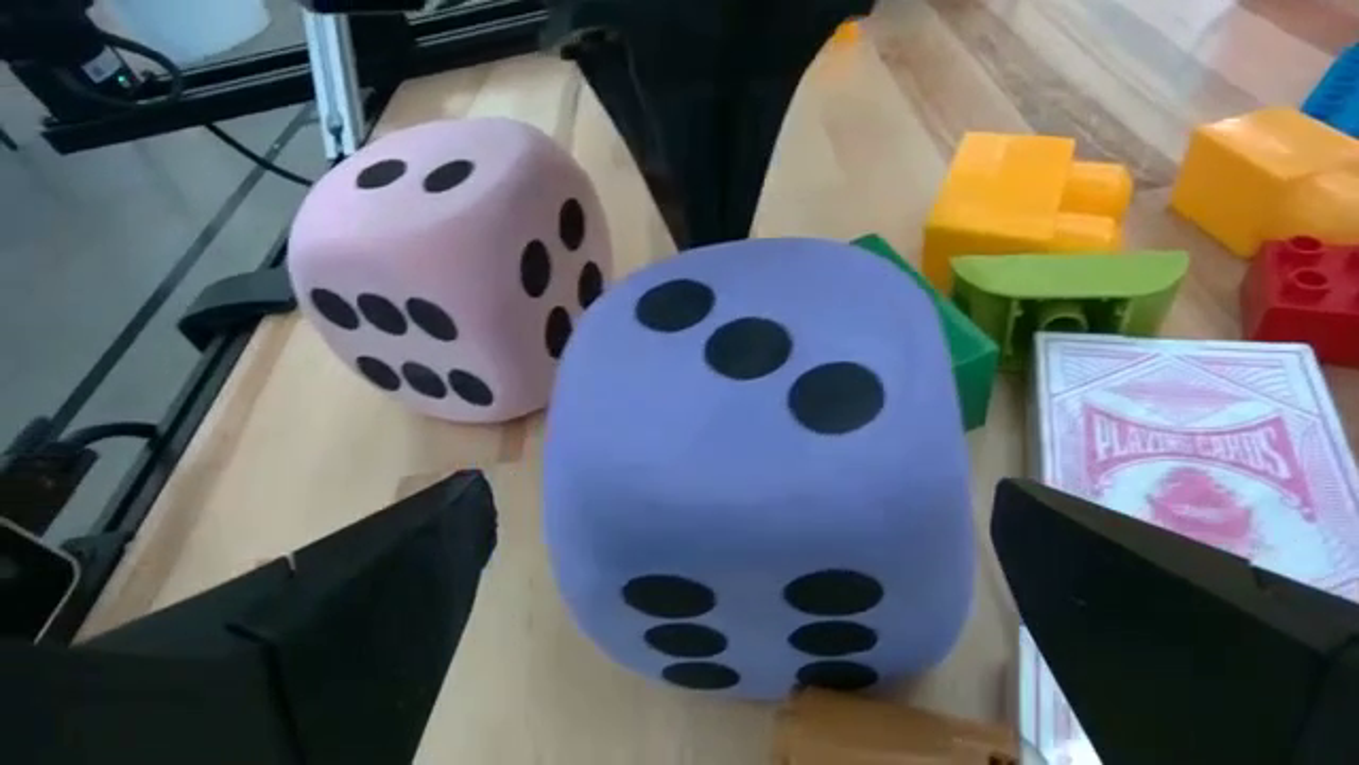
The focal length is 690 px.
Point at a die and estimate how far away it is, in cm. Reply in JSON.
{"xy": [757, 506], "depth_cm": 10.4}
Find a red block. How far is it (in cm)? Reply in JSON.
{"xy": [1300, 287], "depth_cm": 19.0}
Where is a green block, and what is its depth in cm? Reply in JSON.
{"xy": [973, 351], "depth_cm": 18.6}
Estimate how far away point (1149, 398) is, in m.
0.180
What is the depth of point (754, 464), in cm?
10.6
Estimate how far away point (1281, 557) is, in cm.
14.7
